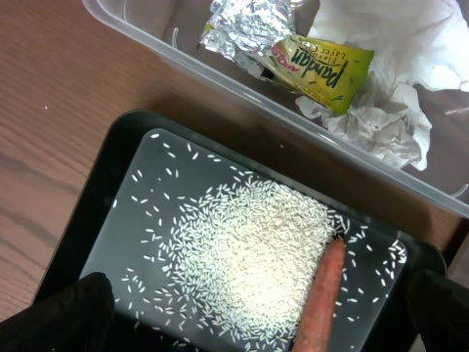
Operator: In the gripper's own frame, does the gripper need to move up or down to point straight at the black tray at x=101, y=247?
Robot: Move down.
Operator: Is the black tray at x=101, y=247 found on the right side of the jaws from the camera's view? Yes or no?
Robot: No
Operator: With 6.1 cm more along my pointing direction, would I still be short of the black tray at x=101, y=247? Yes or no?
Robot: Yes
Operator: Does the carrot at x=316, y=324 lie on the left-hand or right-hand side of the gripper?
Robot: Confirmed: right.
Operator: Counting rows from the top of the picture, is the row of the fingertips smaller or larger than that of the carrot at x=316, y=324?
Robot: The row number is smaller for the fingertips.
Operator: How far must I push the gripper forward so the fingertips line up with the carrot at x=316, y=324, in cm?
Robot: About 10.2 cm along the axis.
